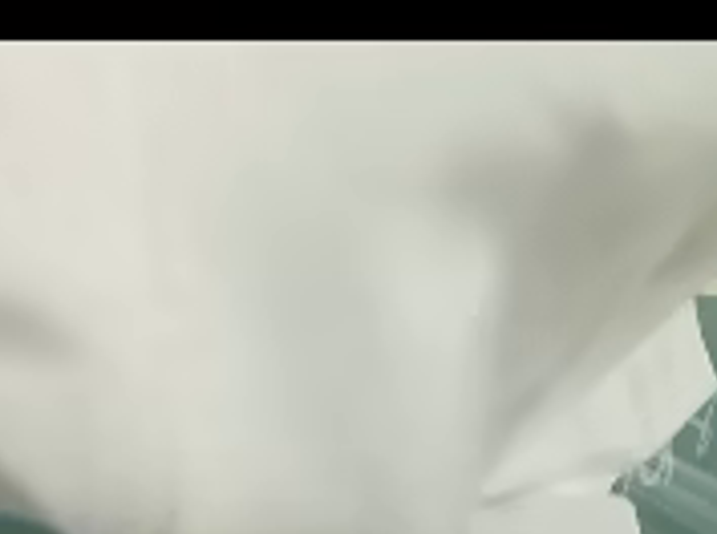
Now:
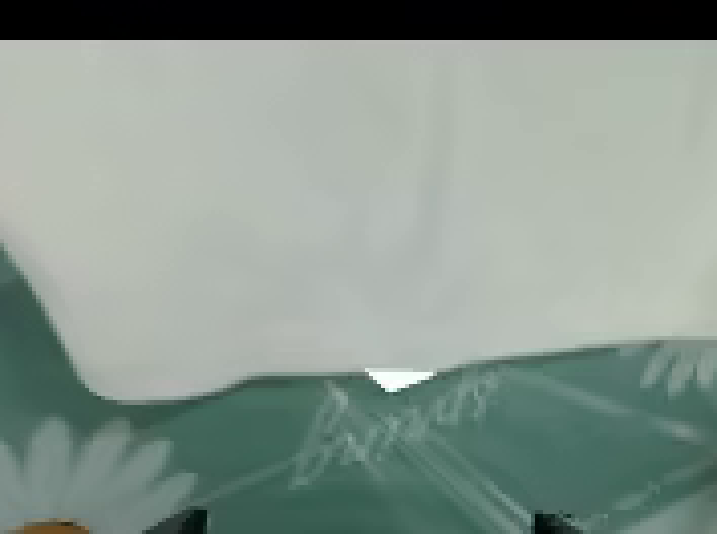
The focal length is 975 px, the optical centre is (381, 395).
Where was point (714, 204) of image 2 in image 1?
out of view
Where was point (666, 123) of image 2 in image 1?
out of view
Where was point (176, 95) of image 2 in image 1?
out of view
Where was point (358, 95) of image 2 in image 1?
out of view
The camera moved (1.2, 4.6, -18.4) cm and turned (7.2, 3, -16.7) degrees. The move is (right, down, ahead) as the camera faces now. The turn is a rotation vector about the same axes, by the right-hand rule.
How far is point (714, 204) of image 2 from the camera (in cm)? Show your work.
In image 1: out of view, so can't triangulate
Depth by eye ~ 43.9 cm
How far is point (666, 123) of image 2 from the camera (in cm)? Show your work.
In image 1: out of view, so can't triangulate
Depth by eye ~ 40.6 cm
